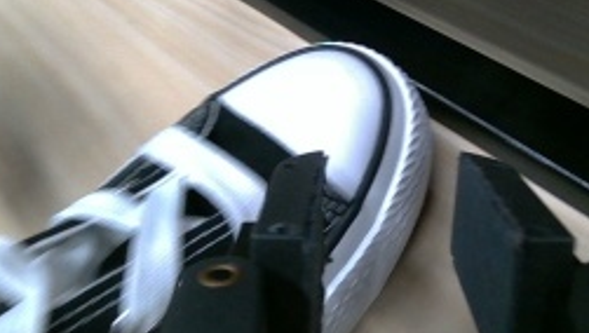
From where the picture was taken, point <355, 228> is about 0.130 m away.
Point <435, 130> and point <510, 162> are 0.030 m apart.
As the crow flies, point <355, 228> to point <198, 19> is 0.168 m.
